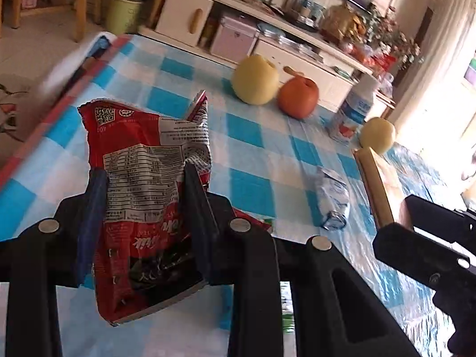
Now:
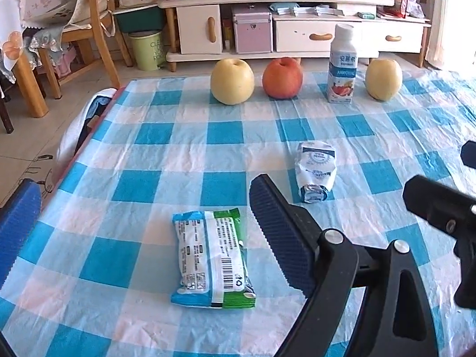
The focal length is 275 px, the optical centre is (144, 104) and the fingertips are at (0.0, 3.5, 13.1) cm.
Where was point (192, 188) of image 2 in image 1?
[220, 183]
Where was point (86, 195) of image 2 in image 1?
[83, 157]
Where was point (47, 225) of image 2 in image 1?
[25, 188]
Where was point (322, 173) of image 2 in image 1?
[340, 203]
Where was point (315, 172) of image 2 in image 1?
[335, 200]
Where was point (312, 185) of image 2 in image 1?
[336, 212]
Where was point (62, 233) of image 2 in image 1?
[45, 206]
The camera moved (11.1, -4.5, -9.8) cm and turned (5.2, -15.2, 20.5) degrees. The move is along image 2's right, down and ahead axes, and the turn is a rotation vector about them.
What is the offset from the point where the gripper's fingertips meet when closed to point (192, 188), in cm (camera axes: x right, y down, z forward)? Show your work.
In image 1: (220, 183)
Lens distortion: small
With the camera's turn undone = (220, 183) rotated by (-5.2, 15.2, -20.5) degrees = (342, 172)
Parallax in x = 342 - 192 = 150 px
Pixels from centre = 342 - 144 = 198 px
Depth = (focal length * move right - pixels from centre * move ahead) / parallax = (275 * 11.1 - 198 * (-9.8)) / 150 = (3052.5 - (-1940.4)) / 150 = 4992.9 / 150 = 33.3 cm
Right of the camera ≈ 6.1 cm
Down from the camera ≈ 10.6 cm
From the fingertips = (right, down, depth) - fingertips = (6.1, 10.6, 33.3) - (0.0, 3.5, 13.1) = (6.1, 7.1, 20.2) cm
Would closing now pinch that exact spot? no
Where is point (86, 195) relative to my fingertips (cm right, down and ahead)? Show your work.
In image 1: (83, 157)
Lens distortion: small
With the camera's turn undone = (83, 157) rotated by (-5.2, 15.2, -20.5) degrees = (182, 187)
Parallax in x = 182 - 86 = 96 px
Pixels from centre = 182 - 144 = 38 px
Depth = (focal length * move right - pixels from centre * move ahead) / parallax = (275 * 11.1 - 38 * (-9.8)) / 96 = (3052.5 - (-372.4)) / 96 = 3424.9 / 96 = 35.7 cm
Right of the camera ≈ -7.9 cm
Down from the camera ≈ 12.5 cm
From the fingertips = (right, down, depth) - fingertips = (-7.9, 12.5, 35.7) - (0.0, 3.5, 13.1) = (-7.9, 9.0, 22.6) cm
Would closing now pinch that exact spot? no
